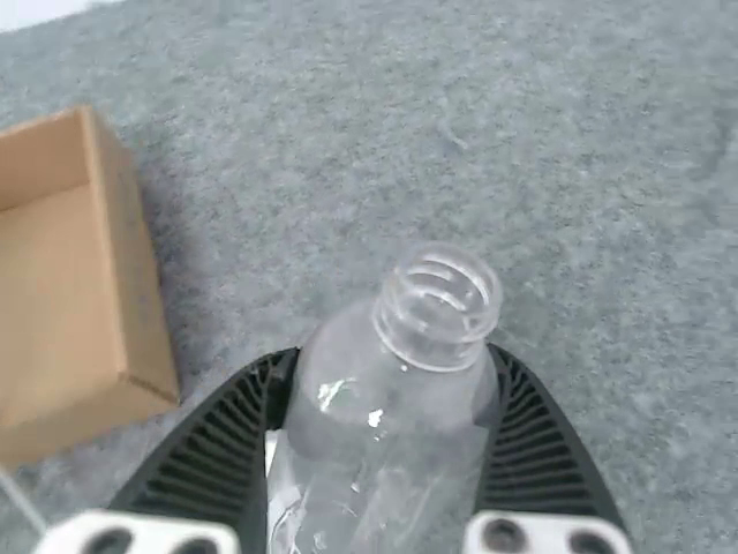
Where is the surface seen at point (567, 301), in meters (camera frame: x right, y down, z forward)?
(0.097, 0.012, 0.269)

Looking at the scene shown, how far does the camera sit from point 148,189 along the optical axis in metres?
0.325

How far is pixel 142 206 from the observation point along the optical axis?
0.317 metres

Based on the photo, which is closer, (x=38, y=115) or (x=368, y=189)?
(x=368, y=189)

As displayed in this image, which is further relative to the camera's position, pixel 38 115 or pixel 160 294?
pixel 38 115

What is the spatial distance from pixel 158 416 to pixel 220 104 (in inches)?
8.11

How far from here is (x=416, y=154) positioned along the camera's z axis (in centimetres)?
31.8

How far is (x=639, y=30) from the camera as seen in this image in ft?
1.134

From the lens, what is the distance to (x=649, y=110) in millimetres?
316

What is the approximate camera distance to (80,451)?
258 millimetres

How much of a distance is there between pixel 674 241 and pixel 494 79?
150 mm

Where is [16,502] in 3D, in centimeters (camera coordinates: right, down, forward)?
(-17.6, 10.9, 25.1)

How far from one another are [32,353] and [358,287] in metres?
0.181

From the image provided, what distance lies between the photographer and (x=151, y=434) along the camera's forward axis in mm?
259

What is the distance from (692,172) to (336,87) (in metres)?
0.223

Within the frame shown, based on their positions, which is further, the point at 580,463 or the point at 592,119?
the point at 592,119

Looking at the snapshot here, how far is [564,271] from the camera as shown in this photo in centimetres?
27.6

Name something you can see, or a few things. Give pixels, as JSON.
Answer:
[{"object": "held bottle", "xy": [435, 302]}]
